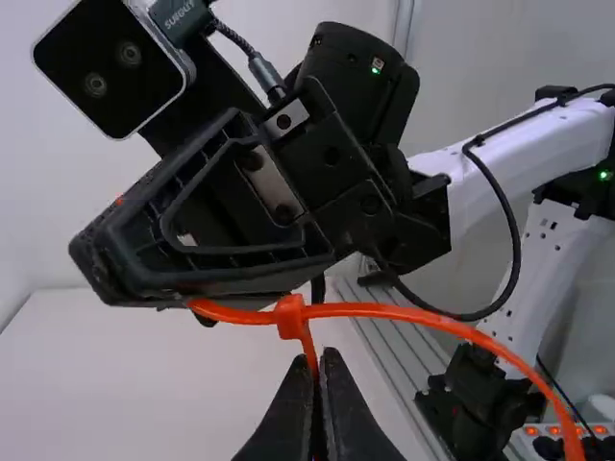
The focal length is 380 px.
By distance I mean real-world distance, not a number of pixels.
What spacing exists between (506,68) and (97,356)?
3.216ft

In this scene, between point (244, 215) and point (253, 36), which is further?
point (253, 36)

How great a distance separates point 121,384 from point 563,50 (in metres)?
1.037

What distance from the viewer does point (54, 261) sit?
2.643 feet

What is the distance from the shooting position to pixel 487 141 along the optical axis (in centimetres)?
30.3

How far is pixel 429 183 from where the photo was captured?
0.257 meters

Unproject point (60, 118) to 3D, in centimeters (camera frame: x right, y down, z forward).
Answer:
(-47.9, -21.7, 69.5)

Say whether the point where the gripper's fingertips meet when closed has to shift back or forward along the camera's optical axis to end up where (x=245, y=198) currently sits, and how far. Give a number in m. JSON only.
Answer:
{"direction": "forward", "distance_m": 0.040}

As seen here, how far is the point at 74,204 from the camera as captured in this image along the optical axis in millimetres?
766

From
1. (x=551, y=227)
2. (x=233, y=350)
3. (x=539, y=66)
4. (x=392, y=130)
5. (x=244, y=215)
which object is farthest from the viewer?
(x=539, y=66)

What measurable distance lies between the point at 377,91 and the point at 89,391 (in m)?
0.626

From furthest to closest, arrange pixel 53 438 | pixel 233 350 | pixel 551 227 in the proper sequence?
pixel 233 350 > pixel 53 438 > pixel 551 227

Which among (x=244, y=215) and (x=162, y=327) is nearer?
(x=244, y=215)

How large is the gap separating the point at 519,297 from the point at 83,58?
429 mm

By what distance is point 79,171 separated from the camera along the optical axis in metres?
0.743

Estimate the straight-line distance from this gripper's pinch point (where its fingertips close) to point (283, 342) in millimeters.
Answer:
660

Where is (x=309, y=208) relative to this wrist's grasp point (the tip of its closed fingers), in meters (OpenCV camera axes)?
(-0.003, -0.045, 0.057)

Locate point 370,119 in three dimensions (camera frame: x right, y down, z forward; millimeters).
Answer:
(32, -67, 217)

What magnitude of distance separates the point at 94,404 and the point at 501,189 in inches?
24.37

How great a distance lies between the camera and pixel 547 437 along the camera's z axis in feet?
1.875

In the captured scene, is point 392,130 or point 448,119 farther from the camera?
point 448,119

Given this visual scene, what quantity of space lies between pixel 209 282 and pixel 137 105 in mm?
91

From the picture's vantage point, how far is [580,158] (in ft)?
1.058

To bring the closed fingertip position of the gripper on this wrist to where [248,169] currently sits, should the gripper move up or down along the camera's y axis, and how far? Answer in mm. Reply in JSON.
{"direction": "up", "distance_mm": 58}

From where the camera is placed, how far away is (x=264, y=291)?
13.0cm

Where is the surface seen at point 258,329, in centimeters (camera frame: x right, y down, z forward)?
(-11.5, 19.4, 75.9)

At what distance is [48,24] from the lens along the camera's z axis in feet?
2.077
